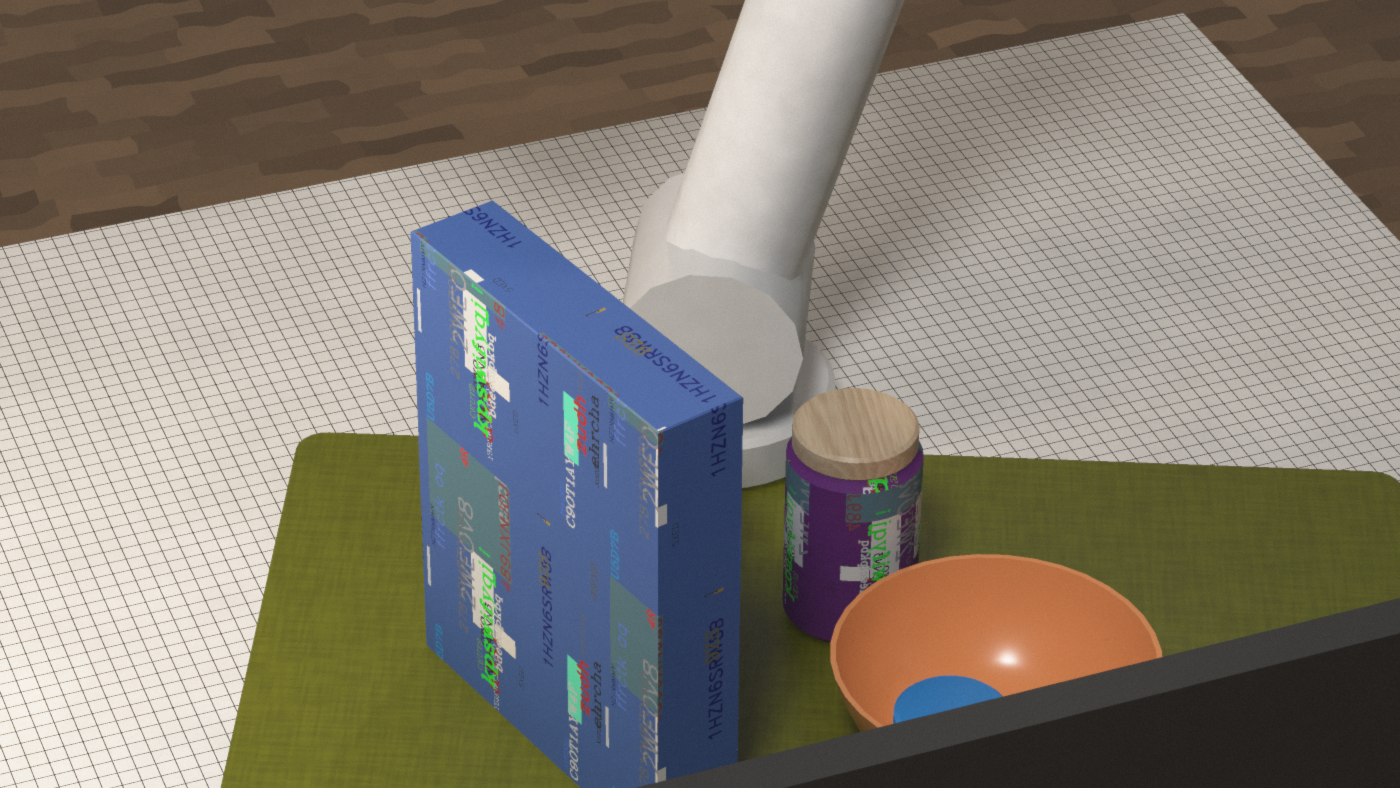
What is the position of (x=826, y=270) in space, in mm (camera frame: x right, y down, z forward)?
(78, -76, 2608)

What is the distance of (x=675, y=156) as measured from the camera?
271.3 cm

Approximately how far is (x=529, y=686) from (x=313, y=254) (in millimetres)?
491

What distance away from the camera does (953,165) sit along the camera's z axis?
2.707 m

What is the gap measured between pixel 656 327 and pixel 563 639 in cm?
26.5

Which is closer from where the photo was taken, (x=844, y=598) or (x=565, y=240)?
(x=844, y=598)

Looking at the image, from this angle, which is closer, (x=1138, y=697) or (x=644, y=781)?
(x=1138, y=697)

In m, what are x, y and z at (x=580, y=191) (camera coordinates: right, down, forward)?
(-0.076, -0.128, 2.679)

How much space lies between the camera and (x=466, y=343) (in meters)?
2.140

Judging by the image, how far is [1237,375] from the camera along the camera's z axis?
99.17 inches

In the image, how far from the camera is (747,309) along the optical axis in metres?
2.357

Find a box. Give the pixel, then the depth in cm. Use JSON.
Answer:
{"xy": [575, 508], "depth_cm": 210.4}

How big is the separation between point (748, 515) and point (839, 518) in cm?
15.9

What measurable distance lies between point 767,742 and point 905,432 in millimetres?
180

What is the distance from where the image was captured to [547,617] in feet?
7.124

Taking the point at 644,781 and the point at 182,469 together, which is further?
the point at 182,469

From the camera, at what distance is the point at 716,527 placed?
2.066m

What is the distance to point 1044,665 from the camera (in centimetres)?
226.9
